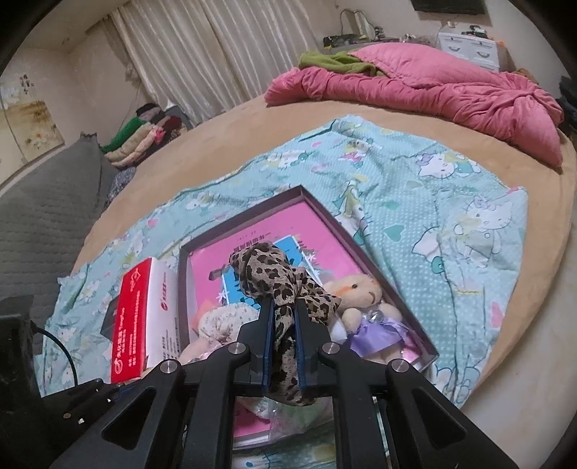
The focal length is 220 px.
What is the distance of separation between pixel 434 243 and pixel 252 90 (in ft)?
9.497

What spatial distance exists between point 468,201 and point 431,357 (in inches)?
9.02

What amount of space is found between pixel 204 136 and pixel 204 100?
1.679 m

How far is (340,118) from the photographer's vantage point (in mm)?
536

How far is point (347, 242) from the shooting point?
257mm

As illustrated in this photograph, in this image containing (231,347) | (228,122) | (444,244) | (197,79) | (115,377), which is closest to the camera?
(231,347)

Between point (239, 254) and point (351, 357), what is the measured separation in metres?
0.095

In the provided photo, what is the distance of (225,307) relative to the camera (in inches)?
9.02

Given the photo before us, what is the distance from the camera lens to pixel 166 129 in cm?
165.3

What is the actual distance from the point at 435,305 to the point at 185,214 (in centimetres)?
52.6

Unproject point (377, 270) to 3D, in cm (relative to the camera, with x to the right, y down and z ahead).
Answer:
(9.0, 2.3, 20.5)

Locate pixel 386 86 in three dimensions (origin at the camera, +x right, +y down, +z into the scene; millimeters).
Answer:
(318, -503, 510)

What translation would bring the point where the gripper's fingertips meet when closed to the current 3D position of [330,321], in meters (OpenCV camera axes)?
(0.030, 0.015, 0.017)

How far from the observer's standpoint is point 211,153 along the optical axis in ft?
2.483

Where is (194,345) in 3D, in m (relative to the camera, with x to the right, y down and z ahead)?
(-0.092, 0.100, 0.198)

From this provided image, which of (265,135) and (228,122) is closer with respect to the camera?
(265,135)

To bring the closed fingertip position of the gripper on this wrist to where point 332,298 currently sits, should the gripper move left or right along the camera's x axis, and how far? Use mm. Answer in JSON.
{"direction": "right", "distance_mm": 31}

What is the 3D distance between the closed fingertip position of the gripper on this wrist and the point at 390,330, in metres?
0.094

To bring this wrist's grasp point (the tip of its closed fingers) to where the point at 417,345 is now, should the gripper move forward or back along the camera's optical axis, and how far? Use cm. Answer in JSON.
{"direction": "forward", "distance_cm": 3.2}

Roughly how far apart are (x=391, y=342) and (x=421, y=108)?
2.029ft

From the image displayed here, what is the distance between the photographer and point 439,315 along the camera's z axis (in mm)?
173

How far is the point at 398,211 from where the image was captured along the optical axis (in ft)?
0.897

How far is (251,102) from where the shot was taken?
1.344m

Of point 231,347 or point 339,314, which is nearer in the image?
point 231,347

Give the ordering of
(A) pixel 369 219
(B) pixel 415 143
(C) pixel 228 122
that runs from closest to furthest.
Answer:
(A) pixel 369 219, (B) pixel 415 143, (C) pixel 228 122

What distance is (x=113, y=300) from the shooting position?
29.0 cm

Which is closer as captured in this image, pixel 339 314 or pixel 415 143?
pixel 339 314
